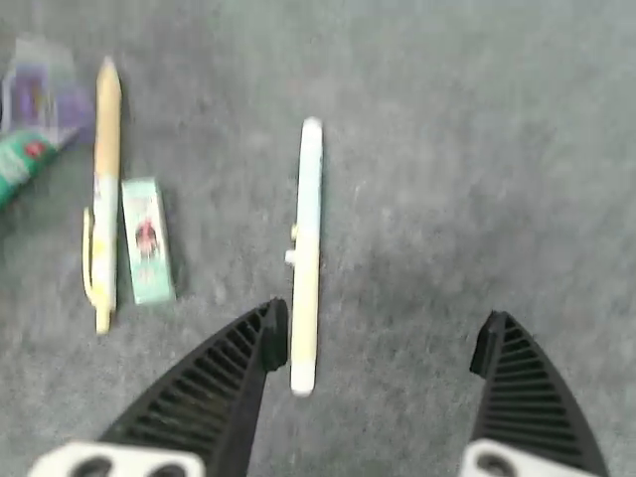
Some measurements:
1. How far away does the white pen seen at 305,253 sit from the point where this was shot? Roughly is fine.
9 in
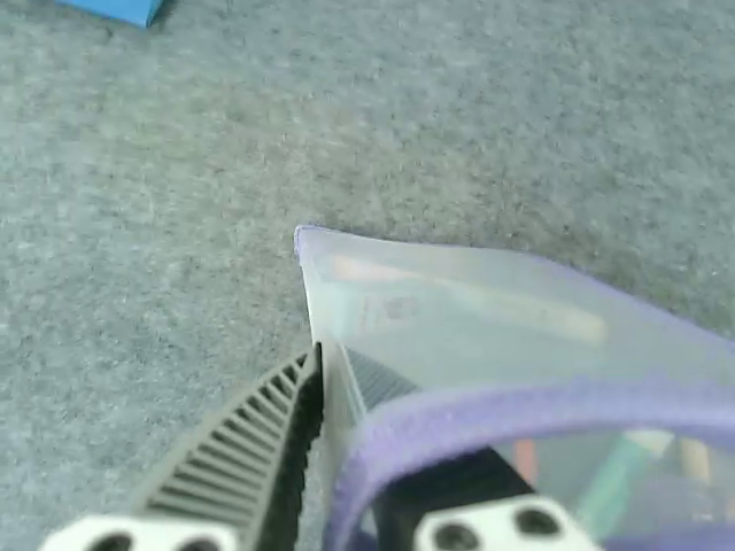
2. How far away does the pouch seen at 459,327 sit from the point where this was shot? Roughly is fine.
10 in
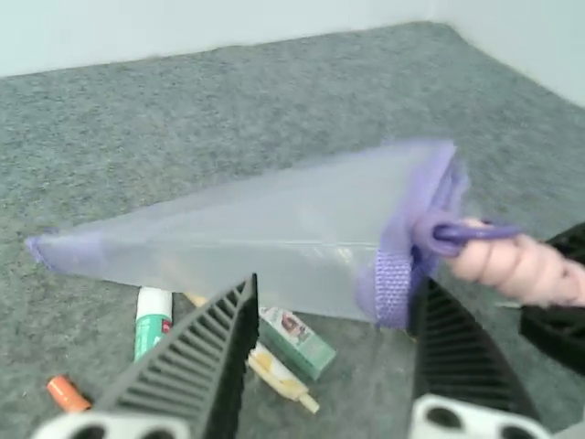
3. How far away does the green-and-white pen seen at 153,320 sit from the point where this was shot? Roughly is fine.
9 in
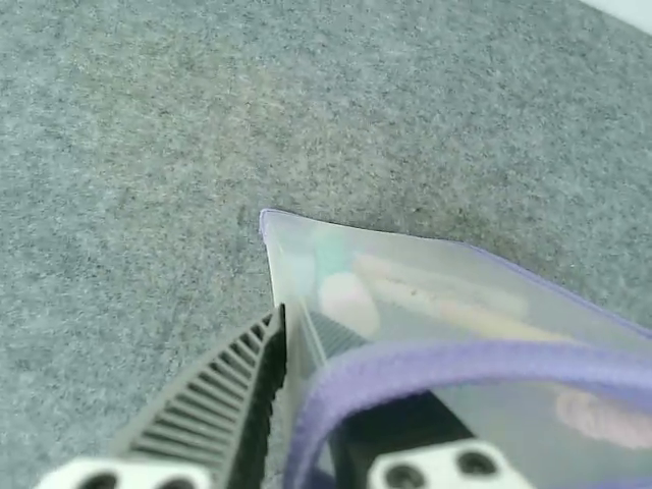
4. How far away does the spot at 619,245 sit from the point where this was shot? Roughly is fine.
13 in
